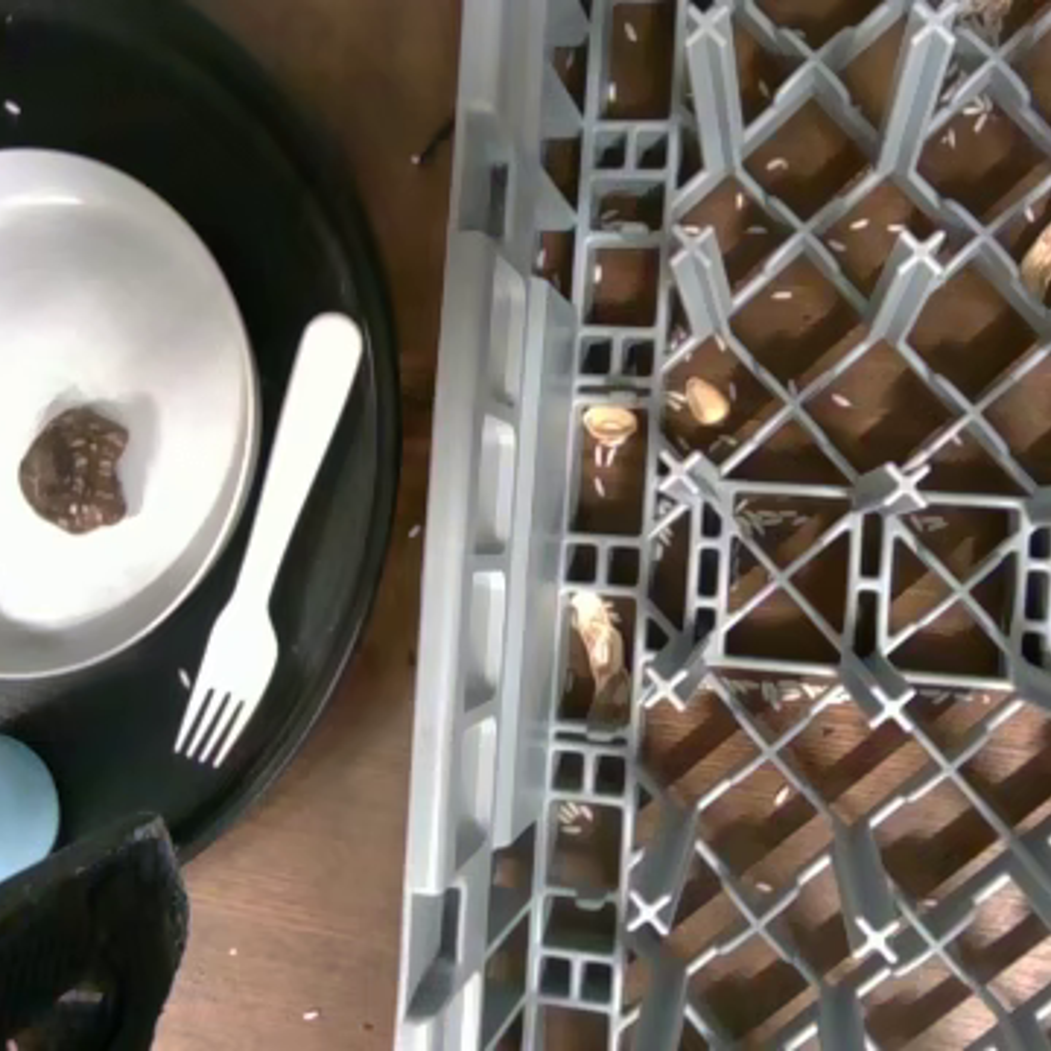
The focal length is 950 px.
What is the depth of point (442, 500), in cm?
23.0
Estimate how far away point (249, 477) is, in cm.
33.1
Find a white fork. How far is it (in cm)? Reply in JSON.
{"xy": [243, 646], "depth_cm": 33.0}
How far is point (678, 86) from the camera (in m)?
0.305
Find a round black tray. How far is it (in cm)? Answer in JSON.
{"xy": [132, 89], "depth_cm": 34.8}
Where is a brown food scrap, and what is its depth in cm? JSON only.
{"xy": [68, 465], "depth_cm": 33.9}
